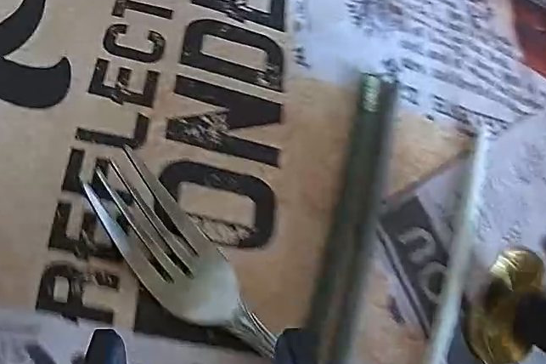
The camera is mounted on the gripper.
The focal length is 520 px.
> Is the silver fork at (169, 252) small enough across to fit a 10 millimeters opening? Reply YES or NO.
NO.
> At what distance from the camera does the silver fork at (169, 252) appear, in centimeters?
Approximately 15.6 centimeters.
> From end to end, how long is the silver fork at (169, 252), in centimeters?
Approximately 7.3 centimeters.
